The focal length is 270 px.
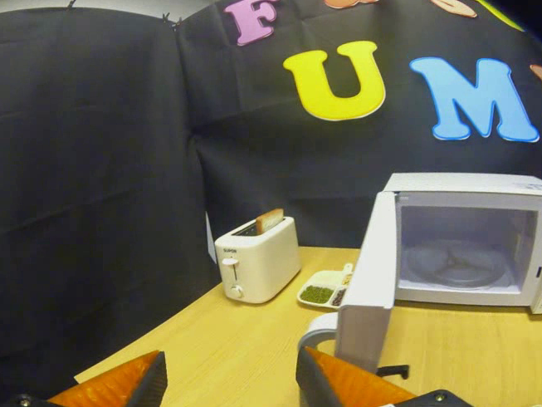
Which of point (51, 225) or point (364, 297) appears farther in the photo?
point (51, 225)

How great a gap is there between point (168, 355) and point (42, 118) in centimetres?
75.9

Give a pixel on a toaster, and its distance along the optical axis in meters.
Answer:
(258, 262), 0.524 meters

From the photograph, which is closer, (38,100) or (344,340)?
(344,340)

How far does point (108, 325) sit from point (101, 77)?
90.2 centimetres

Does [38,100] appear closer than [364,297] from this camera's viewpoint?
No

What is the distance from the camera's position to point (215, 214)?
3.423 ft

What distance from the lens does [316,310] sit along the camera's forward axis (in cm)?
49.5

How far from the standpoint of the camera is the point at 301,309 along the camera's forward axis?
19.90 inches

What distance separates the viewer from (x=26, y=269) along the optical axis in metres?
0.461

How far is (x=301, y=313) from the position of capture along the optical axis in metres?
0.491

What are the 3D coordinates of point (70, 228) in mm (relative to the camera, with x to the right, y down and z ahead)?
(-533, 53, 584)

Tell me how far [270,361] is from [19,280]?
0.645 metres

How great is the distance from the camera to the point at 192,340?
0.427 metres

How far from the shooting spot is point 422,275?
0.465 metres

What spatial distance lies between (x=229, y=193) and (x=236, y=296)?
0.527 metres

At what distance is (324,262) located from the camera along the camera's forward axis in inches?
28.68

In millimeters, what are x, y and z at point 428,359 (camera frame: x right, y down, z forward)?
(243, 236, 281)
